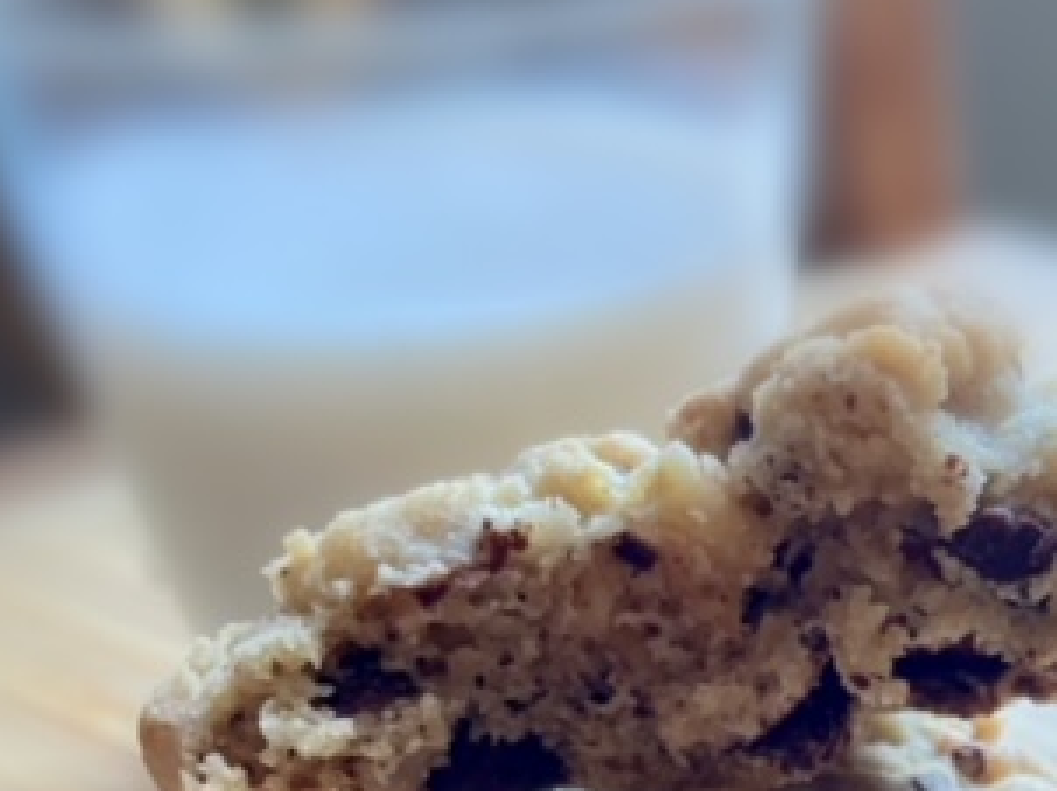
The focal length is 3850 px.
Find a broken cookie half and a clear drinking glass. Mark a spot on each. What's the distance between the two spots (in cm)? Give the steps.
Broken cookie half: at (712, 589), depth: about 25.5 cm
Clear drinking glass: at (386, 180), depth: about 32.3 cm
Gap in the image plane: about 5.0 cm
Depth gap = 32.3 - 25.5 = 6.8 cm
Total distance = sqrt(gap in the image plane^2 + depth gap^2) = sqrt(5.0^2 + 6.8^2) = 8.4 cm
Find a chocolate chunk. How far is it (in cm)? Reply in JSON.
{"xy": [484, 778], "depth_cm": 26.3}
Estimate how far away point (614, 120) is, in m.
0.336
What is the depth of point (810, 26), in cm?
34.9
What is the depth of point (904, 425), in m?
0.246
